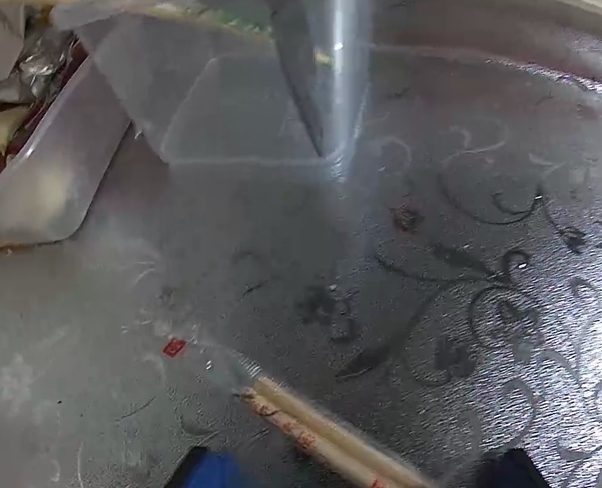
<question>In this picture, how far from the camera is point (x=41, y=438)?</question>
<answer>121 mm</answer>
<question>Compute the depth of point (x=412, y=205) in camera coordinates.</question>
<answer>146 mm</answer>
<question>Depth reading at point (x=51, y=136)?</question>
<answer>124 mm</answer>
